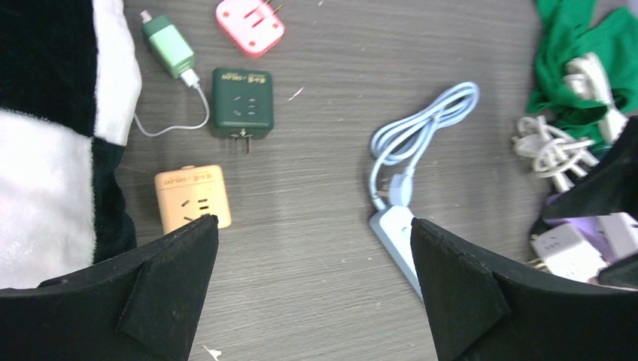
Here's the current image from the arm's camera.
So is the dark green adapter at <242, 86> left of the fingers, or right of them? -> left
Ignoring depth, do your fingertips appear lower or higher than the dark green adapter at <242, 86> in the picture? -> lower
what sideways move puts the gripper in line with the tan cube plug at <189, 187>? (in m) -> left 0.11
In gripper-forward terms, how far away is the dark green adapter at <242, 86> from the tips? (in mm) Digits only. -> 182
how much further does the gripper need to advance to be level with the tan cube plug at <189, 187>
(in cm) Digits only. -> 10
